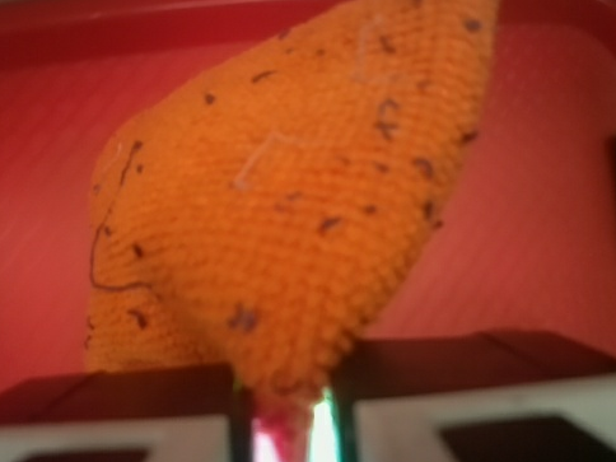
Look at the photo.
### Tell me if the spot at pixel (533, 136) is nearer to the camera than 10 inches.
yes

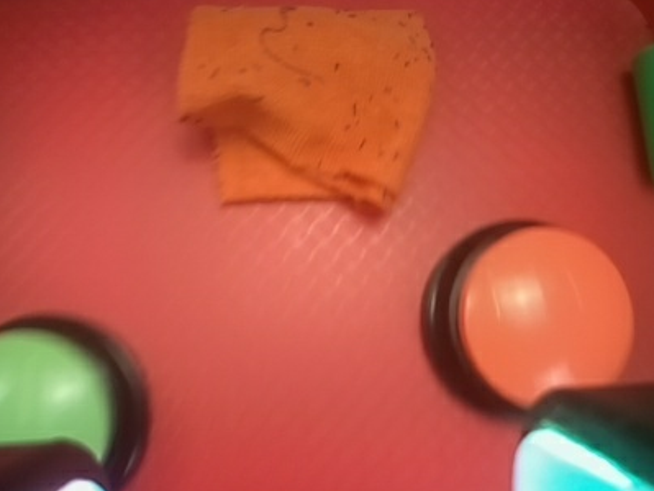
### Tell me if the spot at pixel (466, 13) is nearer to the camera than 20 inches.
yes

